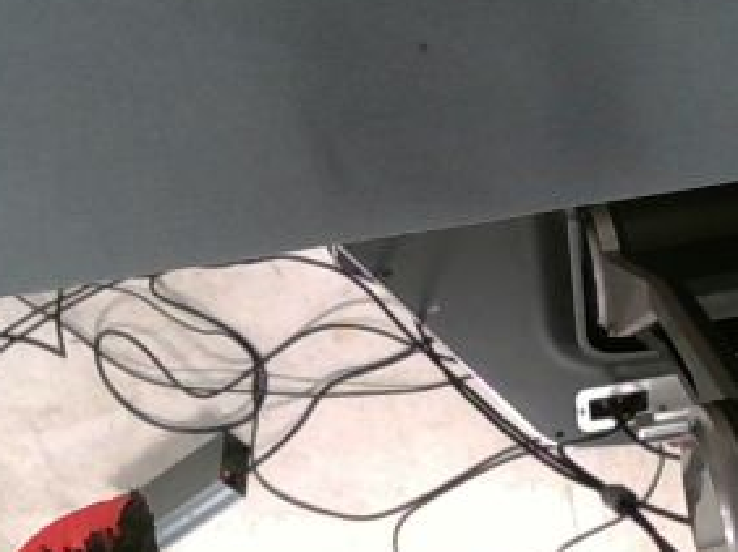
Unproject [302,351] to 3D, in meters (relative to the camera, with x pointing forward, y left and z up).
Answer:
(1.352, 0.086, -0.101)

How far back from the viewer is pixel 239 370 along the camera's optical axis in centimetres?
136.9

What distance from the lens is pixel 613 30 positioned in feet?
0.67

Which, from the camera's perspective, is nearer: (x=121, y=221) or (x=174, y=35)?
(x=174, y=35)

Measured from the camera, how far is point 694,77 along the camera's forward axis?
0.21 meters

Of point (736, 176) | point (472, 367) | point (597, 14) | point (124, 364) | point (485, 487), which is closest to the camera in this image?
point (597, 14)

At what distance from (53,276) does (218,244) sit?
0.124 feet

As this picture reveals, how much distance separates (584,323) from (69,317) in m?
0.69

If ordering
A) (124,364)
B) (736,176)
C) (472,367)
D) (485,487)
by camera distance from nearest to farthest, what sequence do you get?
1. (736,176)
2. (472,367)
3. (124,364)
4. (485,487)

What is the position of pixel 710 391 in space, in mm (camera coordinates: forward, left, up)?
(617, -212, -72)

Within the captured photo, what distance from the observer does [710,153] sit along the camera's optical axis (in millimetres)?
221

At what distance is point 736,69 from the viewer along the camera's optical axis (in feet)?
0.69

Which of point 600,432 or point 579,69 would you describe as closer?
point 579,69

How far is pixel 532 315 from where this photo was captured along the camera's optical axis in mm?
930

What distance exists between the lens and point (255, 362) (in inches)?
53.65

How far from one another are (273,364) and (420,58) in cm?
117.5

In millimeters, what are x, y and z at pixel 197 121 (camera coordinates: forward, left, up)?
(214, 35, 32)

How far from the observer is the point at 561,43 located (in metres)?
0.21

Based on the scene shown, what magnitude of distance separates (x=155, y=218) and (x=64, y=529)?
0.15 m

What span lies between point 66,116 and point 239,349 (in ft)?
3.77

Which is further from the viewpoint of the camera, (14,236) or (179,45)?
(14,236)

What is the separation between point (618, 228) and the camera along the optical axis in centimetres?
82.8

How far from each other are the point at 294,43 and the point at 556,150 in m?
0.06
